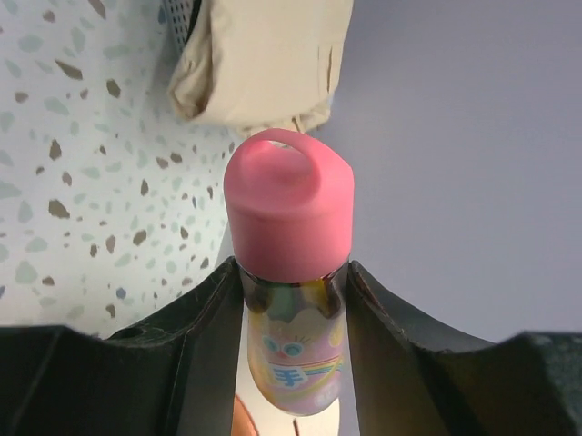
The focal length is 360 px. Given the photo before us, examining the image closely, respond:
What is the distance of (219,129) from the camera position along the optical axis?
0.528 meters

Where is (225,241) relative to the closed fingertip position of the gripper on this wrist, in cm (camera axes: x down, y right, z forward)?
(1.1, -11.7, 43.7)

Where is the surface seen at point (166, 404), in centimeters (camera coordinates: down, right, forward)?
(3.1, -2.3, 6.1)

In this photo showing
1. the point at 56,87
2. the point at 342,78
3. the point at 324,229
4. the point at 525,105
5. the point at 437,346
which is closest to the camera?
the point at 437,346

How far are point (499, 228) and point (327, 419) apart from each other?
0.304m

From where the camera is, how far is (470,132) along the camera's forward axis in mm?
466

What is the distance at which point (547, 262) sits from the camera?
395mm

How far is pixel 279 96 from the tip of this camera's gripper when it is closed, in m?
0.316

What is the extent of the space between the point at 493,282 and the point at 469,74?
0.279 meters

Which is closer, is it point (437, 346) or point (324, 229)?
point (437, 346)

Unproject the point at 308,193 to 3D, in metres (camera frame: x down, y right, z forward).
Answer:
(-0.008, 0.003, 0.099)

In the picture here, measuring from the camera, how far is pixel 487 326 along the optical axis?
41.1cm

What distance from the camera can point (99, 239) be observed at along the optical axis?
1.311 feet

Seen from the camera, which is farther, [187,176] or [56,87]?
[187,176]

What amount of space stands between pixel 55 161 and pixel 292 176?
343 millimetres

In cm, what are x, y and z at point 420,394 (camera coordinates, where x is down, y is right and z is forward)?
(2.9, 2.0, 5.9)

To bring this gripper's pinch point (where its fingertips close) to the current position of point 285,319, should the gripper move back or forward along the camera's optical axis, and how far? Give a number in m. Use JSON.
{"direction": "back", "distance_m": 0.028}

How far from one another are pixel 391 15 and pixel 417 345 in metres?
0.625

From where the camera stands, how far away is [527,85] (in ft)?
1.457

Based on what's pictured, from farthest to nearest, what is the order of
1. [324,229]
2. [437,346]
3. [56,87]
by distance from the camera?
1. [56,87]
2. [324,229]
3. [437,346]

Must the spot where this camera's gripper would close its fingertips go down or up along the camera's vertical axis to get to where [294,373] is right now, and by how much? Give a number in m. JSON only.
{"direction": "down", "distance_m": 0.039}

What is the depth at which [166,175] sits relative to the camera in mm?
463

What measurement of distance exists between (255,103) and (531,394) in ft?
1.265

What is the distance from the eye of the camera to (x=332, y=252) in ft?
0.367

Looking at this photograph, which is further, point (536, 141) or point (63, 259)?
point (536, 141)

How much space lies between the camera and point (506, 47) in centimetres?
46.7

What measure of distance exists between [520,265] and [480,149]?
0.153m
